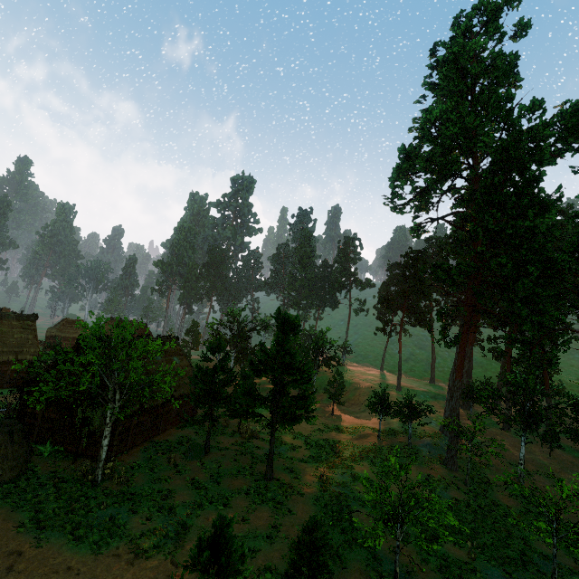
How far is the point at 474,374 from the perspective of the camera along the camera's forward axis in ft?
212

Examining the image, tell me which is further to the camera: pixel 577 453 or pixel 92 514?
pixel 577 453

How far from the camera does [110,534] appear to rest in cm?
1401

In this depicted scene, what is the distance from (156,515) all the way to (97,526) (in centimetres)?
275

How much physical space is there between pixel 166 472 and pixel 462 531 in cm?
1892

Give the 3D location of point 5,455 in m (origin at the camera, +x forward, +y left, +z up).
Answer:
(16.70, 16.36, -9.58)

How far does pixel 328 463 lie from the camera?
904 inches

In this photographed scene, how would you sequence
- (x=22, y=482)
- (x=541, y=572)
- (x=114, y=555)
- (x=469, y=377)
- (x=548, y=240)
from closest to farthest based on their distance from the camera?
(x=114, y=555) → (x=541, y=572) → (x=22, y=482) → (x=548, y=240) → (x=469, y=377)

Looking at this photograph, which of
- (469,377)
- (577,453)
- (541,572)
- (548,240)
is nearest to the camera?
(541,572)

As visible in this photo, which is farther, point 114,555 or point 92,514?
point 92,514

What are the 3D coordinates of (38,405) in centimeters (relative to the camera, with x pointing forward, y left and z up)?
(1597, 1385, -641)

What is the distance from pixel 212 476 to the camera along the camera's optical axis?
1969 cm

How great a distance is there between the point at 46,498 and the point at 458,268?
34937 mm

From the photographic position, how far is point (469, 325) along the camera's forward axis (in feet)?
89.6

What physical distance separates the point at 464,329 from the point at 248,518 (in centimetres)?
2374

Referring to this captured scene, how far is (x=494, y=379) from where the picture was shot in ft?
202

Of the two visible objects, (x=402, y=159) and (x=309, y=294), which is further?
(x=309, y=294)

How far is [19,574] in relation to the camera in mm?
11719

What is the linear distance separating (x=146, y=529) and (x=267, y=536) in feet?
19.9

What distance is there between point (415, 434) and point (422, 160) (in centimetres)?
3194

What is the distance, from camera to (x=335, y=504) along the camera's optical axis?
17.7 meters

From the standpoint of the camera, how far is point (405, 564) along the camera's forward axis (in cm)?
1386

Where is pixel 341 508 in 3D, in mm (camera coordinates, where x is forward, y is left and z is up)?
(17328, -3114, -13131)
